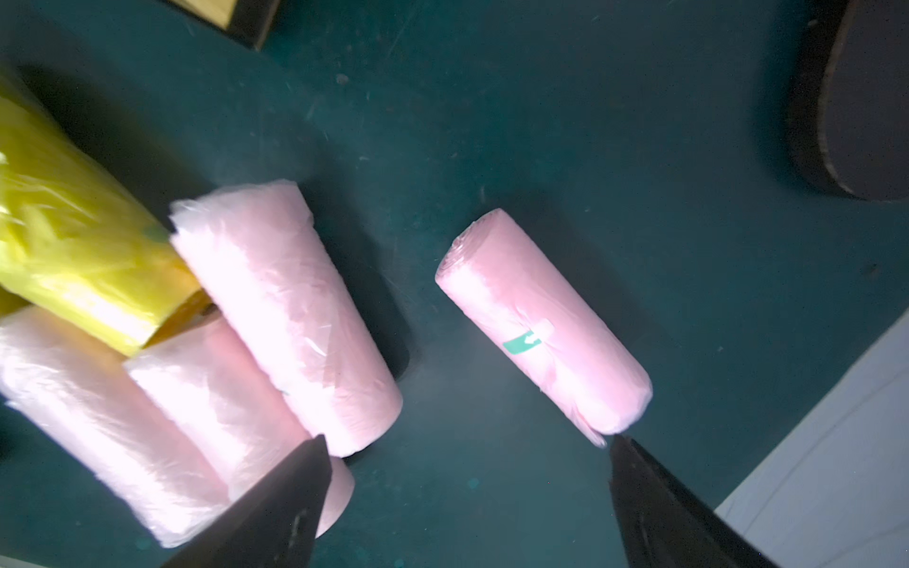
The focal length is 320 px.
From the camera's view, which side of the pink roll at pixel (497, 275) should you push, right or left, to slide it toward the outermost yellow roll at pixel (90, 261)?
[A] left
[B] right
[B]
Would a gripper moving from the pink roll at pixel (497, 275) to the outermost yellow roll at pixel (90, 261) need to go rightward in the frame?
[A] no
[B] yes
[A]
